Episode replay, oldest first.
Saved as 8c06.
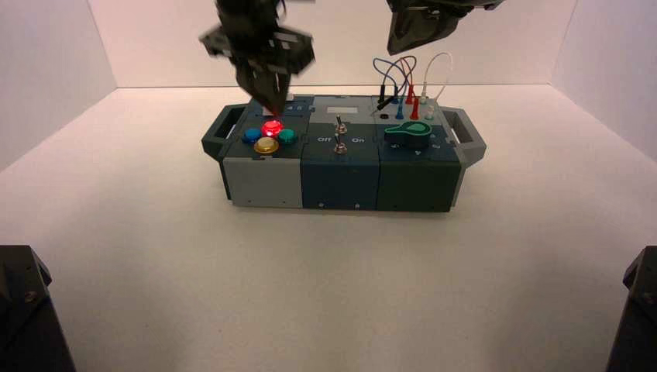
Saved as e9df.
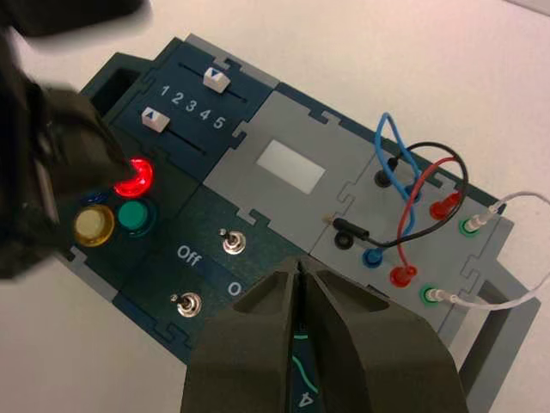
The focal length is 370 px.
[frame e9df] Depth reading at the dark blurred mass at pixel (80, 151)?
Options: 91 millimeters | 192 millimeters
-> 192 millimeters
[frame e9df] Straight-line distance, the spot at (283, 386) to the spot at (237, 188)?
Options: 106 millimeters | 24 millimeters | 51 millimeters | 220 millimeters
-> 220 millimeters
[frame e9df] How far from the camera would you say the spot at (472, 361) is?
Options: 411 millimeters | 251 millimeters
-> 251 millimeters
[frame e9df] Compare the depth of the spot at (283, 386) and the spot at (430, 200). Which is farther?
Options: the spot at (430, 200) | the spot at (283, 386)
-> the spot at (430, 200)
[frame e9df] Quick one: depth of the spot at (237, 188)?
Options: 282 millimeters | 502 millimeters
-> 282 millimeters
